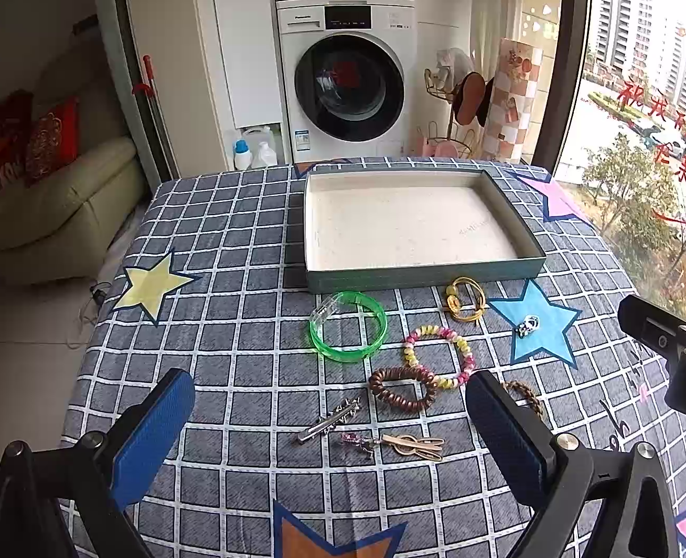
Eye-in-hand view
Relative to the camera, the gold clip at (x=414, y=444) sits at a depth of 238 mm.
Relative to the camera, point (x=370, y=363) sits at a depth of 295 mm.
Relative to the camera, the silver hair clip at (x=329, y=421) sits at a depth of 252 mm.
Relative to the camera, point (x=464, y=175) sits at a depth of 482 mm.
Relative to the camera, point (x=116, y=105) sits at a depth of 976 mm.
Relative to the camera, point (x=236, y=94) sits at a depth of 1262 mm.
